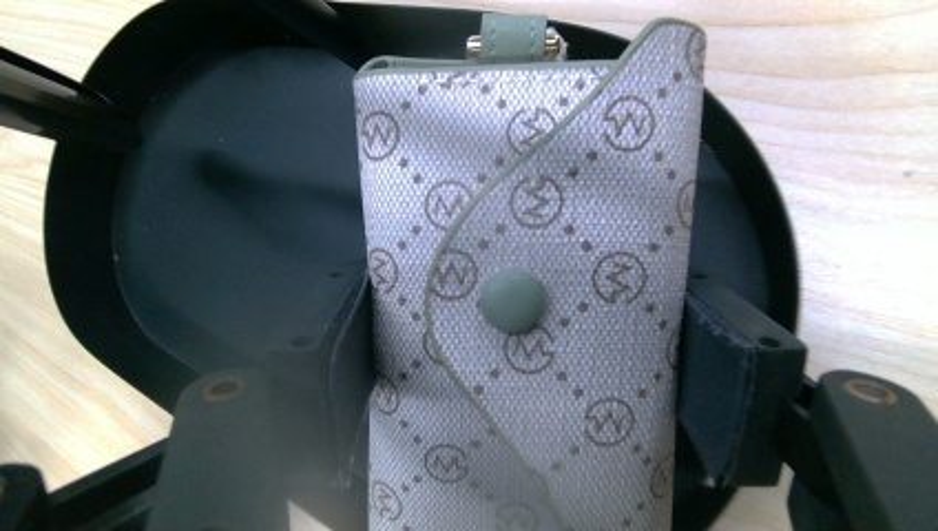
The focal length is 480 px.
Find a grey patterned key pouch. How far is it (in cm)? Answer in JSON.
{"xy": [529, 151], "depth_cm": 7.4}
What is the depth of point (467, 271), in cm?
7.9
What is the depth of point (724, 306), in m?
0.080
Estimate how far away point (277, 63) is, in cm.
20.3
